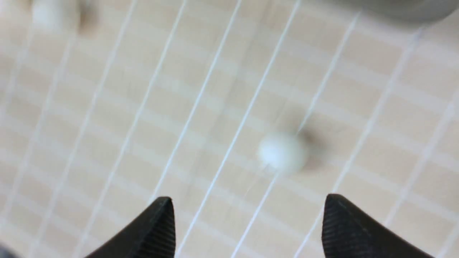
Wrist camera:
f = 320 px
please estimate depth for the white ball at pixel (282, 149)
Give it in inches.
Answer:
Roughly 11.1 inches.
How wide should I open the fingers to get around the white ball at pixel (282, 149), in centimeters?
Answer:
4.3 centimeters, roughly.
